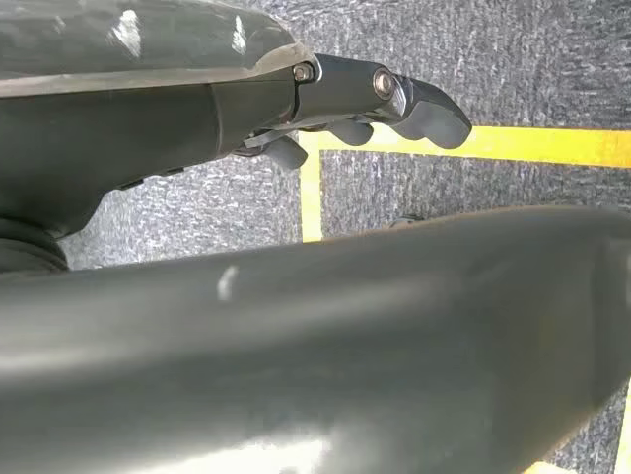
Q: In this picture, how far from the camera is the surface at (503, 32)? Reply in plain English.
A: In camera coordinates, the surface at (503, 32) has a depth of 0.586 metres.
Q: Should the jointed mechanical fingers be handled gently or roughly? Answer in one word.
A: Gently
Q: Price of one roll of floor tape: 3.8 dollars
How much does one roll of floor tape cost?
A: One roll of floor tape costs 3.8 dollars.
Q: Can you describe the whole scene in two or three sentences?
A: Dark robotic parts fill much of the view, including a hand with jointed fingers at the top and a large smooth, shiny form across the bottom. Behind them is a speckled grey carpeted surface marked with strips of yellow tape.
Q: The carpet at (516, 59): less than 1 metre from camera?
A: Yes
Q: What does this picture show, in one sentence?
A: It shows a close-up of dark robot parts, including a mechanical hand, above a grey carpet with yellow lines.
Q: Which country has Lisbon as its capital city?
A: Portugal
